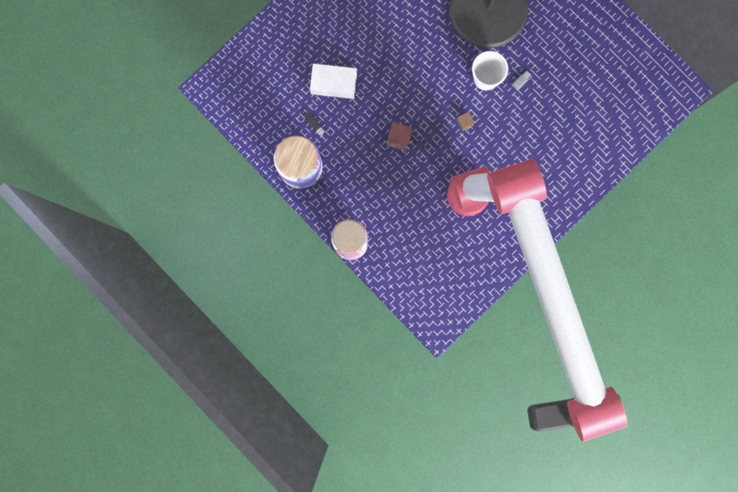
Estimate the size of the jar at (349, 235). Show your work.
Physical span ≈ 7.5 cm
Endpoints: (349, 219), (349, 259)
Span in pixels = 259 - 219 = 40 px
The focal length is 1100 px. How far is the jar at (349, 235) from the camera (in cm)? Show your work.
Distance = focal length × physical span / span in pixels = 1100 × 7.5 / 40 = 206.2 cm
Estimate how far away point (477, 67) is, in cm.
215.9
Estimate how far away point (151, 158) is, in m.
2.90
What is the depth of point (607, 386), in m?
2.85
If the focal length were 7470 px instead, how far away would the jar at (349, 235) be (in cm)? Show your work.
Distance = focal length × physical span / span in pixels = 7470 × 7.5 / 40 = 1400.6 cm
